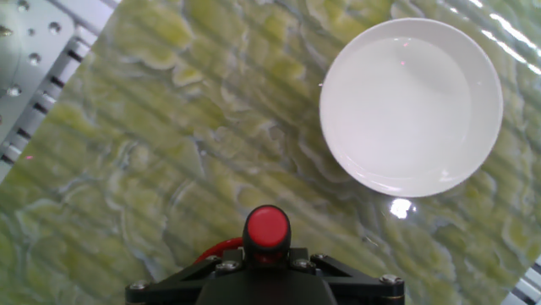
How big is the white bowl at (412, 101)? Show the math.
Real size ≈ 18.2 cm
Edges: (320, 108), (502, 108)
Size in pixels = 502 - 320 = 182 px
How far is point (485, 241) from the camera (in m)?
0.481
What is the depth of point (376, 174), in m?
0.429
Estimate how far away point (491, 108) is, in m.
0.396
